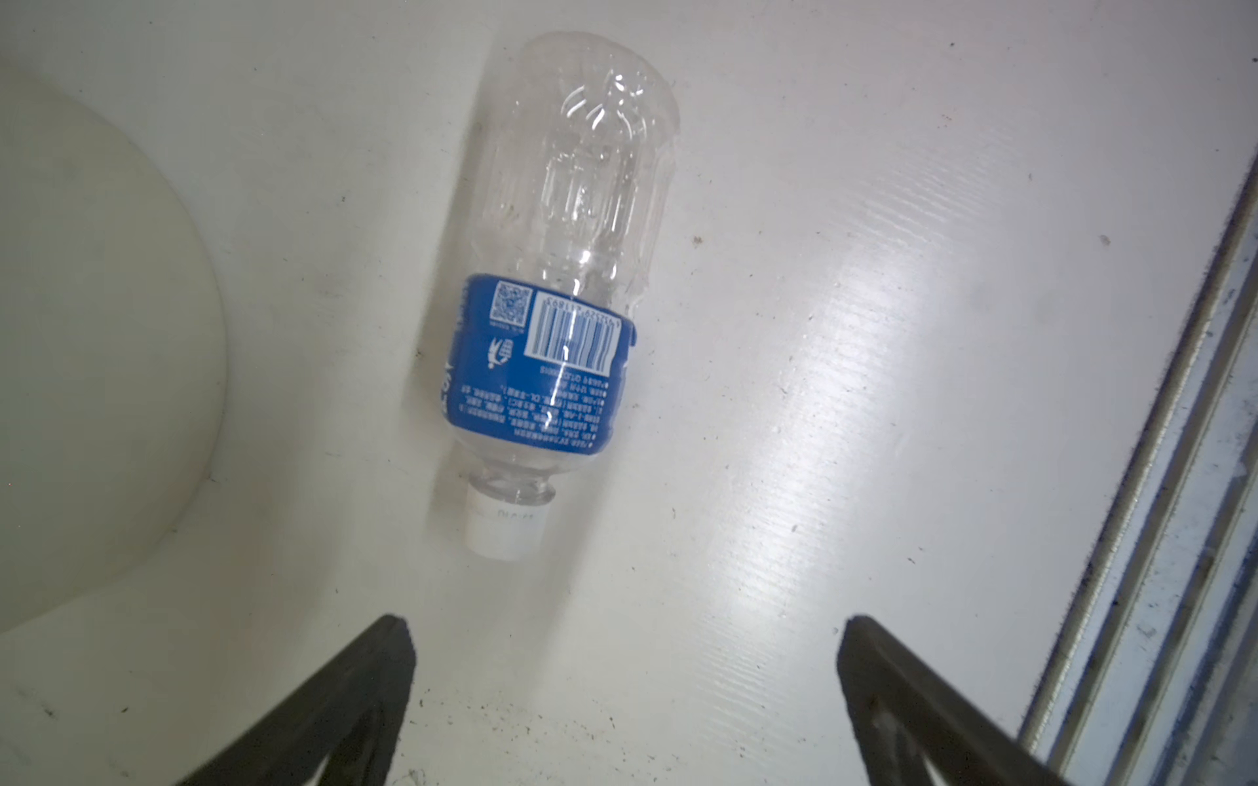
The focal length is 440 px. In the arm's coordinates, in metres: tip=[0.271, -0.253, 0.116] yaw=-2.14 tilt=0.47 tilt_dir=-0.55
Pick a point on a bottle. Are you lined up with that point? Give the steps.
Bottle: pixel (574, 175)
Spot straight below the gripper: (625, 513)
Gap right in the picture ≈ -0.015 m
Gap up in the picture ≈ 0.116 m
Picture right, in the arm's axes = (cos(yaw), sin(yaw)) = (cos(-2.14), sin(-2.14)) = (-0.539, -0.842)
Picture up, in the arm's axes = (-sin(yaw), cos(yaw)) = (0.842, -0.539)
Move = gap right × picture right + gap up × picture up = -0.015 × (-0.539, -0.842) + 0.116 × (0.842, -0.539) = (0.106, -0.050) m
New position = tip + move = (0.271, -0.253) + (0.106, -0.050) = (0.377, -0.303) m
Length of the move = √(0.106² + (-0.050)²) = 0.117 m
Lined up (within 0.02 m)? 0.117 ≥ 0.02, so no
